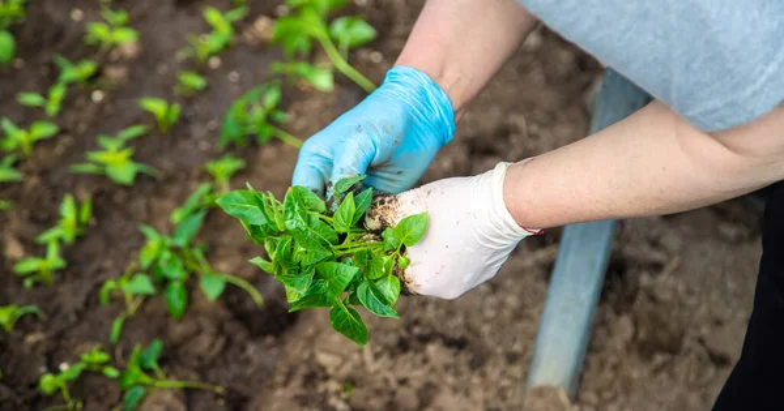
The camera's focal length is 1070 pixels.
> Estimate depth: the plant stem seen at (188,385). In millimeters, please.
approximately 1087 millimeters
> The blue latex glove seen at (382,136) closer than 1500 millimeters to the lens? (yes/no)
yes
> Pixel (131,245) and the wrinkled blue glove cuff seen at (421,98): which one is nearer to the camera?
the wrinkled blue glove cuff seen at (421,98)
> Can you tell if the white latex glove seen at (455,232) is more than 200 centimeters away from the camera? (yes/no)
no
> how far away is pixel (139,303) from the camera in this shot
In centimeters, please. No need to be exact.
approximately 115 centimeters
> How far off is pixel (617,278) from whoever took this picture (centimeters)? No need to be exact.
approximately 115 centimeters
